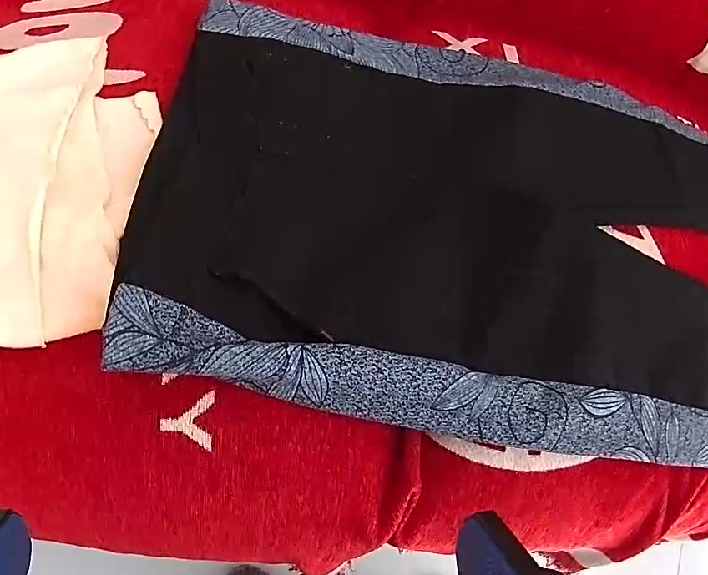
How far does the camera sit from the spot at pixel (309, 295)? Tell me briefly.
12.6 in.
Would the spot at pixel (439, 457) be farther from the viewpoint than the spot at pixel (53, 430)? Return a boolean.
True
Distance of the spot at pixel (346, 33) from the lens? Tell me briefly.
I'd say 18.1 in.
